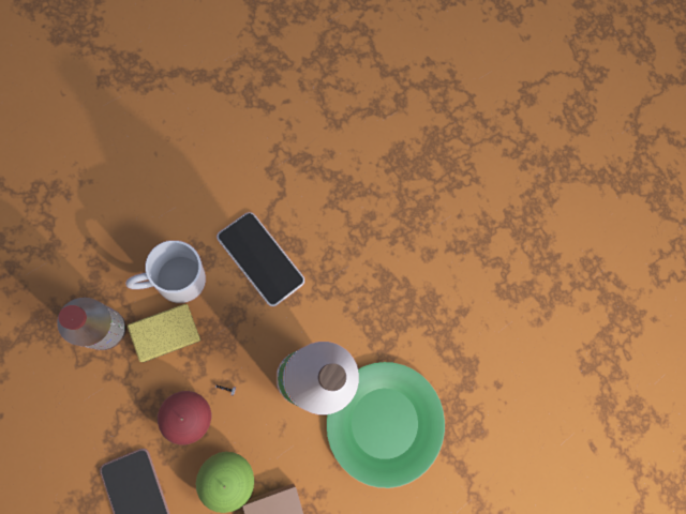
<question>Can you measure the sponge seen at (163, 333) to the bottle seen at (318, 378)?</question>
<answer>roughly 35.2 cm</answer>
<question>closer to camera: the bottle seen at (318, 378) or the plate seen at (388, 426)?</question>
<answer>the bottle</answer>
<question>Order the spot at (107, 492) and the spot at (528, 51) by distance to the camera: which is closest?</question>
<answer>the spot at (107, 492)</answer>
<question>Is the spot at (643, 333) or is the sponge seen at (163, 333) the farther one from the camera?</question>
<answer>the spot at (643, 333)</answer>
<question>Depth estimate for the spot at (107, 331), please.</question>
<answer>roughly 78.9 cm</answer>
<question>I'm checking: the spot at (234, 466) further than 33 cm from the camera?</question>
<answer>yes</answer>
